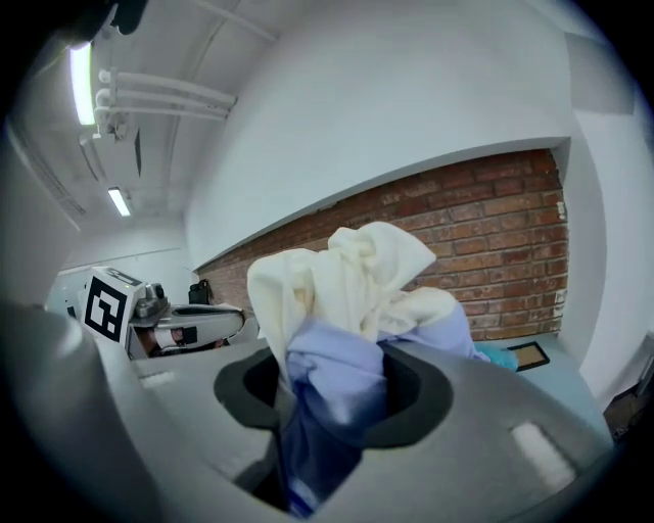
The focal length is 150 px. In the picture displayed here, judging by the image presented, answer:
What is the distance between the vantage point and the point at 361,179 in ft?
1.579

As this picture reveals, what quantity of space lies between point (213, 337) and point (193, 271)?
4396mm

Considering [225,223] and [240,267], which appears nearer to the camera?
[225,223]

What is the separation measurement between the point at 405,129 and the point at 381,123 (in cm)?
8.4

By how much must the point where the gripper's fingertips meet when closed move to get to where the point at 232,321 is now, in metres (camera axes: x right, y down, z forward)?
(-0.112, 0.026, 0.056)

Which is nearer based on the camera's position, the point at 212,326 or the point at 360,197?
the point at 212,326

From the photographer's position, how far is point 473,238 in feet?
1.364

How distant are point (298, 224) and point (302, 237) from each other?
0.272 ft

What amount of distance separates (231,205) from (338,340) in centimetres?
140.1

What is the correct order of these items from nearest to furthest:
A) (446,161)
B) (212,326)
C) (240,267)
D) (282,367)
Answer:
(282,367)
(212,326)
(446,161)
(240,267)

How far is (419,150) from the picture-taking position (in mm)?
360

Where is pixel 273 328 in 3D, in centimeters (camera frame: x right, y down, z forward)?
(-3.0, 3.8, 7.5)

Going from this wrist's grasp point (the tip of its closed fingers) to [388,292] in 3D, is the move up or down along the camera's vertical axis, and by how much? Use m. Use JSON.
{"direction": "up", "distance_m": 0.032}

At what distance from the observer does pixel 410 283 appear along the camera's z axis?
574 mm

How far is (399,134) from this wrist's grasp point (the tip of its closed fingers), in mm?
557

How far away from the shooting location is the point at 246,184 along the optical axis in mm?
921

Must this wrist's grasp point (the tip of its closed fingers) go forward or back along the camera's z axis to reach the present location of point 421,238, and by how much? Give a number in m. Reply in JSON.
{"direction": "forward", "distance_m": 0.418}

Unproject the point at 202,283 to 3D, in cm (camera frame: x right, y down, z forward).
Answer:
(-266.3, 56.1, 267.9)

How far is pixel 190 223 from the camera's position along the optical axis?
2.471 metres

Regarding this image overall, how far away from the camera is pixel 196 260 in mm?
2497

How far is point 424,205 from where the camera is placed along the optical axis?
497 millimetres

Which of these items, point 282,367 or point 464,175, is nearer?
point 282,367

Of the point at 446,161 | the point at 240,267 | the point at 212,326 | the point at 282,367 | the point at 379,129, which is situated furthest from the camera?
the point at 240,267

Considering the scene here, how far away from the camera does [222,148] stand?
45.50 inches

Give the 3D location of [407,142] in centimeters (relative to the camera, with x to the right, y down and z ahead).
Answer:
(23.3, -34.5, 37.3)

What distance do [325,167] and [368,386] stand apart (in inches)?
25.34

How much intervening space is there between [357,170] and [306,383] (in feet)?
1.844
